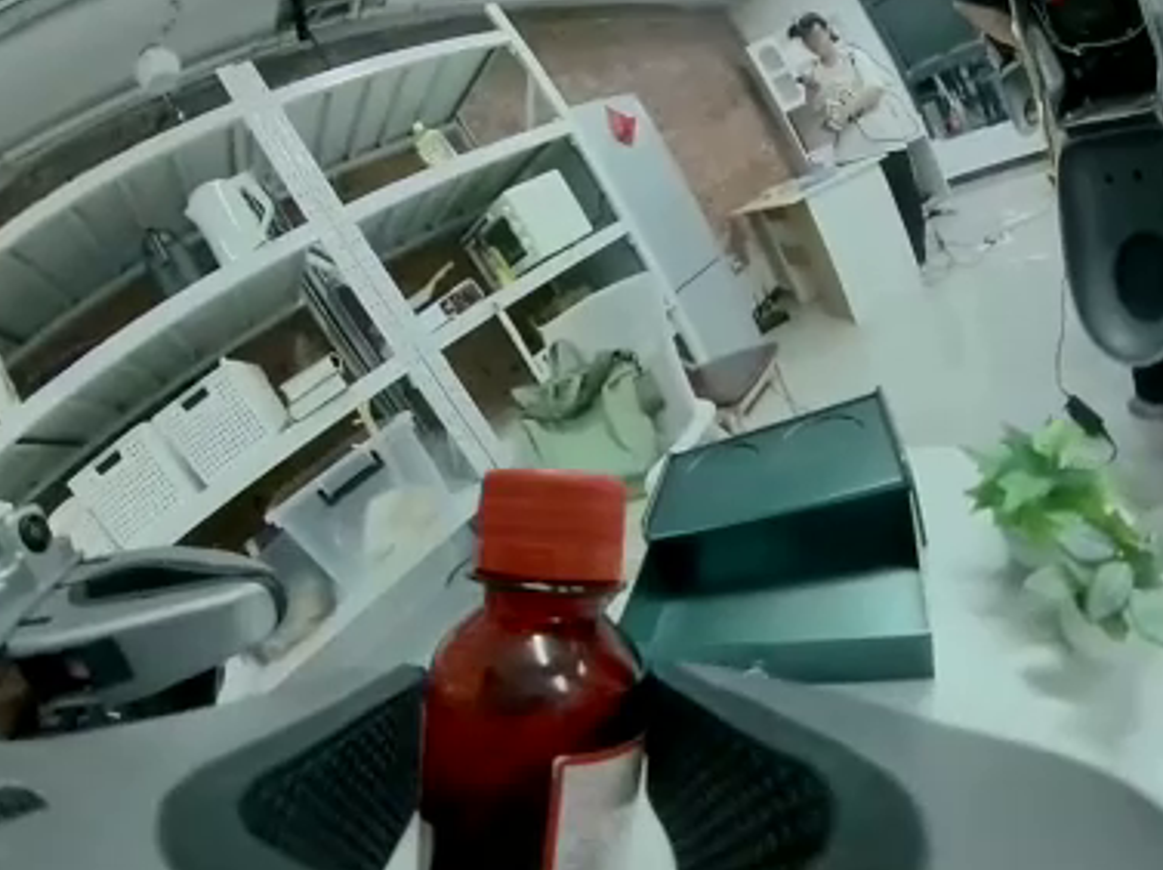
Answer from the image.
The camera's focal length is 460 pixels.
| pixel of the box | column 782, row 495 |
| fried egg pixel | Not in the image |
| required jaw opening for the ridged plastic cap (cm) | 3.2 |
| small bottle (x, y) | column 522, row 735 |
